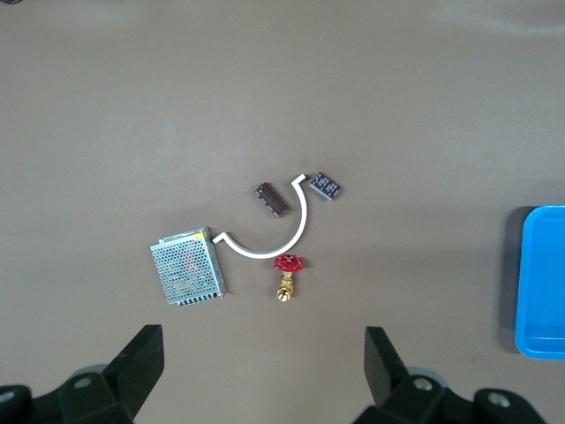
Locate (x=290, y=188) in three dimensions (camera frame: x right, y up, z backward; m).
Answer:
(0.008, 0.048, -0.607)

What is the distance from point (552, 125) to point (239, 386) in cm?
72.2

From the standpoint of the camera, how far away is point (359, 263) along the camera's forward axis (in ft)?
2.012

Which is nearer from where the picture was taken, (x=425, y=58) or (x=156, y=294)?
(x=425, y=58)

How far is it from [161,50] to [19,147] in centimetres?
32.4

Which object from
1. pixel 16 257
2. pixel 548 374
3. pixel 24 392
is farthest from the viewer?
pixel 16 257

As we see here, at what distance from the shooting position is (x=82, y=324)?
0.663m

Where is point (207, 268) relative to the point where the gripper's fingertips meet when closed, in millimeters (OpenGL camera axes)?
(-124, -29, -431)

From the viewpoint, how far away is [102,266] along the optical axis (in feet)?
2.123

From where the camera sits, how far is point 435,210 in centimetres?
59.4

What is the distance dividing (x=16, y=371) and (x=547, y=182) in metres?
1.058

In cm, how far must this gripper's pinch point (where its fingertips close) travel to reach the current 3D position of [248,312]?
49.1

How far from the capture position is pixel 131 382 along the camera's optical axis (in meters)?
0.122

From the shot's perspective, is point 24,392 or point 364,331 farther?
point 364,331

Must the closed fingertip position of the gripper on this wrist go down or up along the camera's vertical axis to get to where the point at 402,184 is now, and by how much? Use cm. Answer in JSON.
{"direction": "up", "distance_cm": 11.7}

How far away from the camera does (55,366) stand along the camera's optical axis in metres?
0.676

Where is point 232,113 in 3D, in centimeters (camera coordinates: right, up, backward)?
(-9.2, 17.9, -59.9)

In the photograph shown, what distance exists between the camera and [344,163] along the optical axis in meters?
0.596

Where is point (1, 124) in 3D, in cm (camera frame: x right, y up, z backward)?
(-52.7, 16.8, -63.0)

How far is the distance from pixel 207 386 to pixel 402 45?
28.01 inches

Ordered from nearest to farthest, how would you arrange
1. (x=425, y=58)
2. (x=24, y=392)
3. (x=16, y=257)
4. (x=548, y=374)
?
(x=24, y=392), (x=425, y=58), (x=548, y=374), (x=16, y=257)

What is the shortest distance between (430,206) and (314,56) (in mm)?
326

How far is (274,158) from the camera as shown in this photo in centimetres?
60.3

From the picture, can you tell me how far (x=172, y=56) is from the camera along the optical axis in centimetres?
59.6

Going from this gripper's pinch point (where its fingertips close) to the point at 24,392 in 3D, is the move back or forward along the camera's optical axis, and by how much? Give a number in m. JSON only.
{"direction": "back", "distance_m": 0.056}

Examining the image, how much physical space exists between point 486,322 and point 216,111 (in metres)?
0.611
